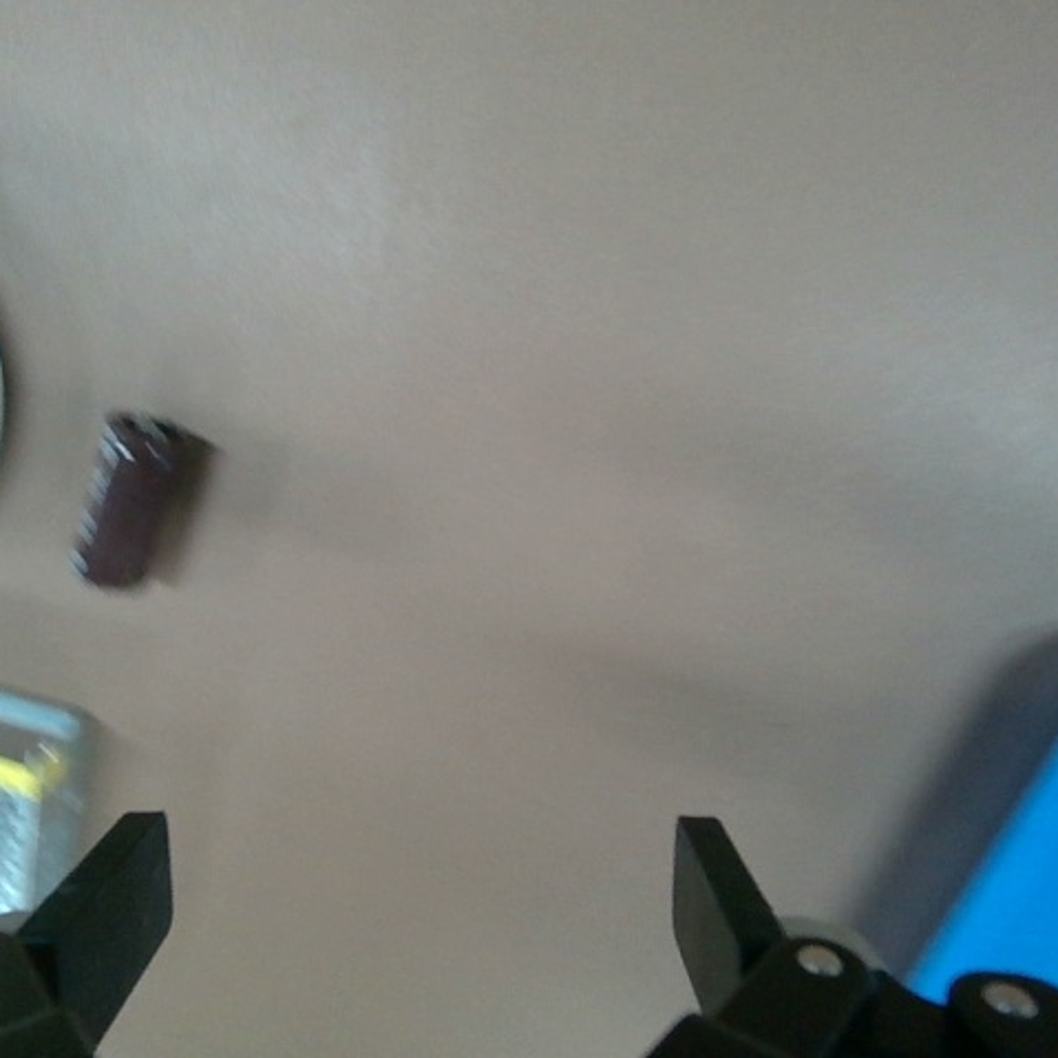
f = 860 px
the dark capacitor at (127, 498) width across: 2.6 centimetres
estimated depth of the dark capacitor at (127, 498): 30.4 centimetres
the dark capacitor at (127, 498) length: 6.5 centimetres
